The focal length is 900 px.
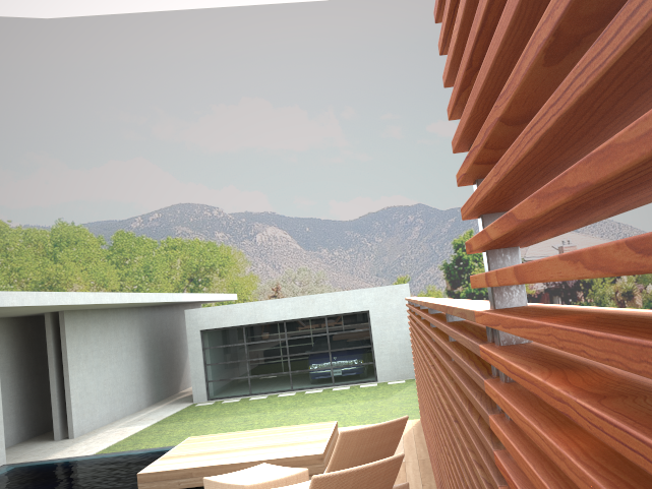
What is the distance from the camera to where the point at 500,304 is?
2.13 metres

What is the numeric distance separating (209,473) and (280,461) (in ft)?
2.52

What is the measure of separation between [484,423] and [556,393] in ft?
4.99

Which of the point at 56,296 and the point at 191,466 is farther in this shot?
the point at 56,296

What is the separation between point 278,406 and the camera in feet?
76.7

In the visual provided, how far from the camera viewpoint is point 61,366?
21.9 meters

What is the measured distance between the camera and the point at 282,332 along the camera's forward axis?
27.2m

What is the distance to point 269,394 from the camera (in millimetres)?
26958

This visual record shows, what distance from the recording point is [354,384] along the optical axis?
1056 inches

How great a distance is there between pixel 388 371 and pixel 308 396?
2.97m

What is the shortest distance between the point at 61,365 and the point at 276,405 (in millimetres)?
5549

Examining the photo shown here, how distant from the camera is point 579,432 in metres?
1.35

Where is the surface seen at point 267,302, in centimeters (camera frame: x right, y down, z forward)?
(-177, 173, 2711)

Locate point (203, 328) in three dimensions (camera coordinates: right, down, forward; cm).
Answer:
(-367, 253, 2720)

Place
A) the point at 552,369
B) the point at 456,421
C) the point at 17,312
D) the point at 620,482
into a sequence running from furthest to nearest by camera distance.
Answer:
the point at 17,312 > the point at 456,421 > the point at 552,369 > the point at 620,482

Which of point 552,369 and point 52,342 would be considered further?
point 52,342

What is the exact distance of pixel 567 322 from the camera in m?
1.16

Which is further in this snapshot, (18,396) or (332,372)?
(332,372)

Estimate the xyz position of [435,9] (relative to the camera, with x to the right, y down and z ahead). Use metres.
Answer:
(0.27, -0.59, 2.22)

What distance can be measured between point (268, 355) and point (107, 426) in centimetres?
569

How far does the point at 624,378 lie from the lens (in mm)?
1218

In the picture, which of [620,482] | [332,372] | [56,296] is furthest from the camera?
[332,372]

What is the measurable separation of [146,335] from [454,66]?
89.1ft
